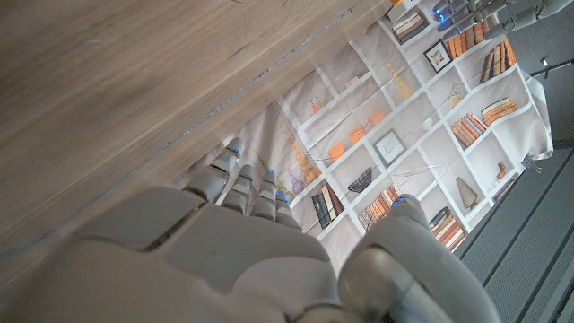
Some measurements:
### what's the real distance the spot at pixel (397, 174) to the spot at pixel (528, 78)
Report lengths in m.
0.66 m

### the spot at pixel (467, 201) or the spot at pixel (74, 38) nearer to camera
the spot at pixel (74, 38)

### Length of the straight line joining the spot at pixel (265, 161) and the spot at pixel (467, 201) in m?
0.80 m

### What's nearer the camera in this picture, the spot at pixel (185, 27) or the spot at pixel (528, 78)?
the spot at pixel (185, 27)

